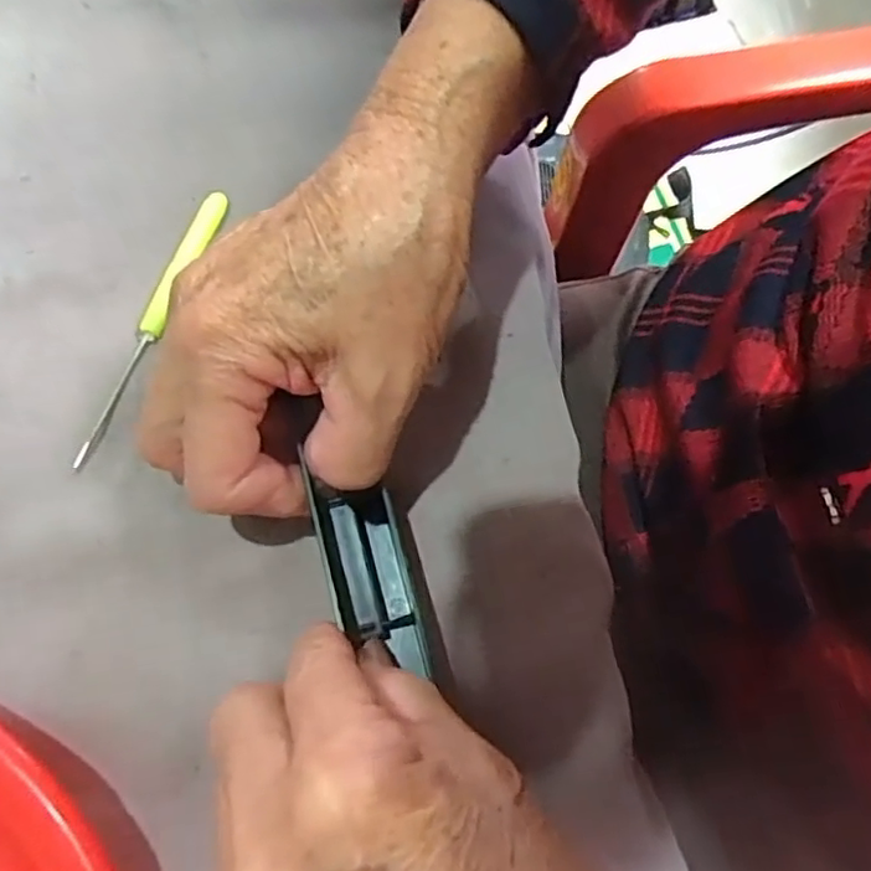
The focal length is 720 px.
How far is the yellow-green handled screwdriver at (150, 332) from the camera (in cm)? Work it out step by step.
Edges: (222, 193), (72, 466)
True size across the view ≈ 11.5 cm
Apparent size = sqrt((222 - 72)^2 + (466 - 193)^2) = 311 px
Distance from the camera = focal length * true size / apparent size = 720 * 11.5 / 311 = 26.6 cm
